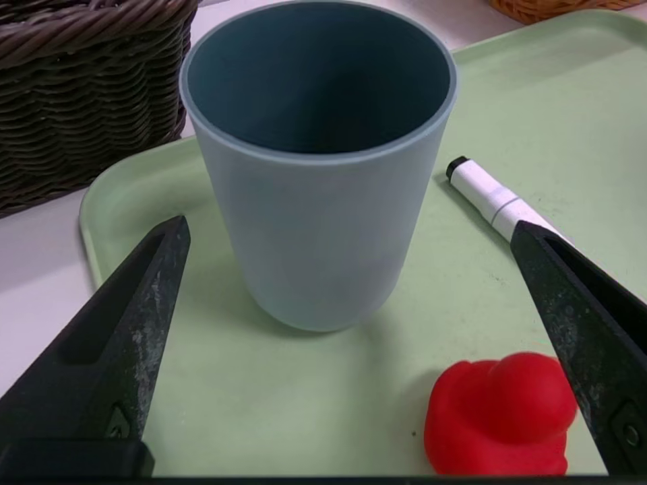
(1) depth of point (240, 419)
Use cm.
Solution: 16.3 cm
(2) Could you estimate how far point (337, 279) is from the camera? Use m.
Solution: 0.140 m
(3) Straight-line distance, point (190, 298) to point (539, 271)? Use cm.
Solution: 14.2 cm
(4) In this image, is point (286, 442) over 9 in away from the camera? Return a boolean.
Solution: False
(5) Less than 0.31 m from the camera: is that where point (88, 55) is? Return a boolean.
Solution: True
